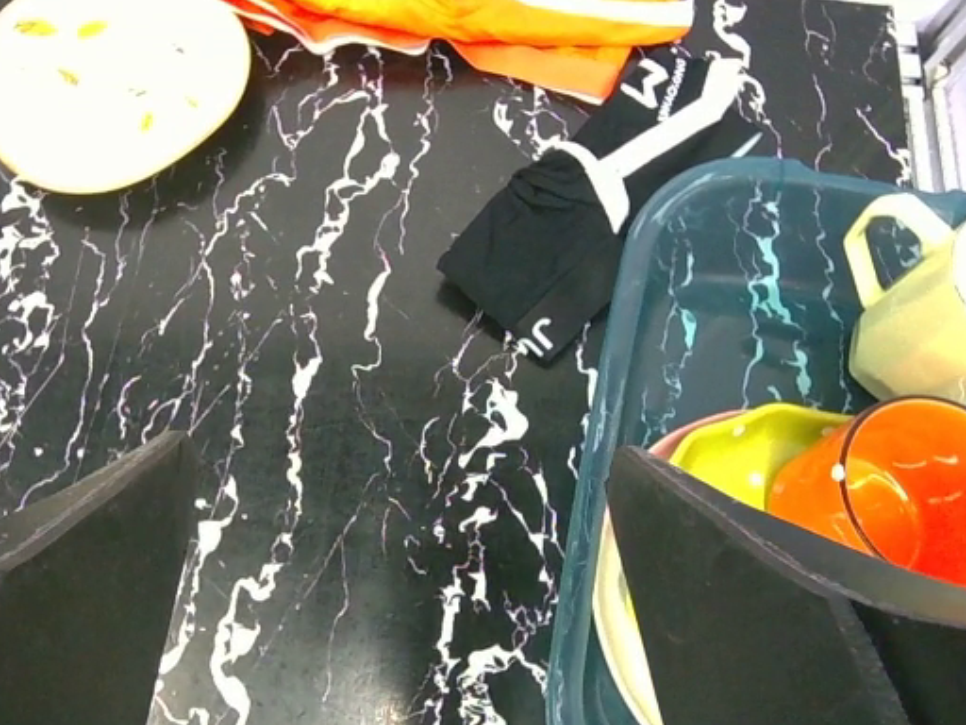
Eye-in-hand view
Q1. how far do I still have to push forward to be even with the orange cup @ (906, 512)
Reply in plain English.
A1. Around 4.2 inches forward.

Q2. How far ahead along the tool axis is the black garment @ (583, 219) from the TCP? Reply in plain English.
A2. Around 11.3 inches forward.

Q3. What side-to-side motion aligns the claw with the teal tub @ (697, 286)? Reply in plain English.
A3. Close to 7.5 inches right.

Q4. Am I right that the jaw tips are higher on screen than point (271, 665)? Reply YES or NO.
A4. YES.

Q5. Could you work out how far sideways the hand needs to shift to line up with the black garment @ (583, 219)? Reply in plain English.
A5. Maybe 4.6 inches right.

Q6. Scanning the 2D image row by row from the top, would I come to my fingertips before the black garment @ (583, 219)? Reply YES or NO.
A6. NO.

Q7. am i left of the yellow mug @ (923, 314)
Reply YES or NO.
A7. YES

